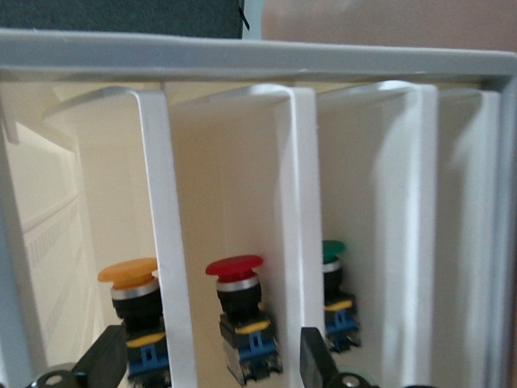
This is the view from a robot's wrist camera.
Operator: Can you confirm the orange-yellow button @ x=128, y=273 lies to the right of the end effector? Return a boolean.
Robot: false
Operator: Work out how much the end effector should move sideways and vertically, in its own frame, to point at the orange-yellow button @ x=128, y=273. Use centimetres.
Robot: left 4.9 cm, up 2.9 cm
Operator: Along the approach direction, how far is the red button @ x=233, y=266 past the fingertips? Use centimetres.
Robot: approx. 6.0 cm
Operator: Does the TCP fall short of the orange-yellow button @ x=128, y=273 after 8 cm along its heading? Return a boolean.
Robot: false
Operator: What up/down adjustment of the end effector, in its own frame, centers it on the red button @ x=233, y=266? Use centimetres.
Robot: up 2.7 cm
